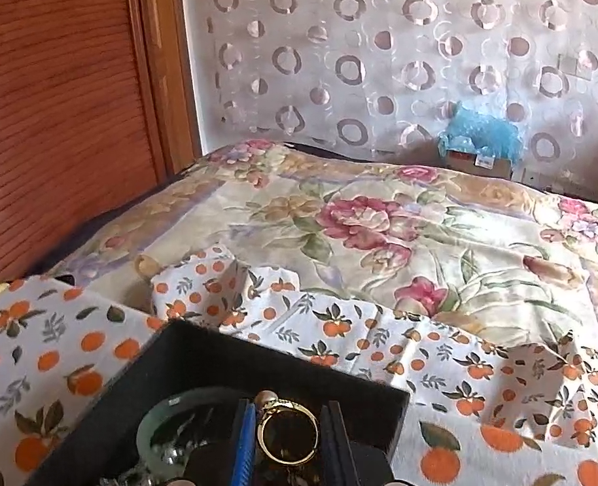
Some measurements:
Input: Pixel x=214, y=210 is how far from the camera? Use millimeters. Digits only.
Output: 1037
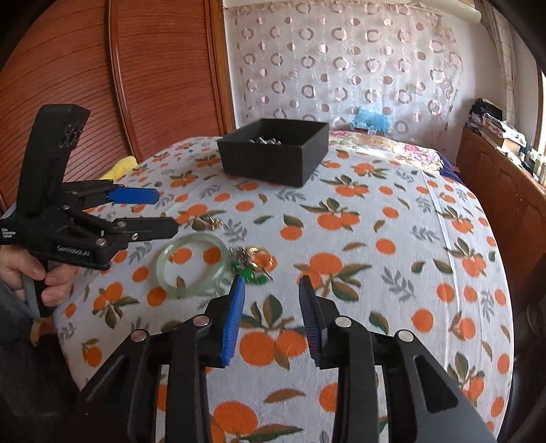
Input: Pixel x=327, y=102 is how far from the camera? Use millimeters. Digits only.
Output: 1743
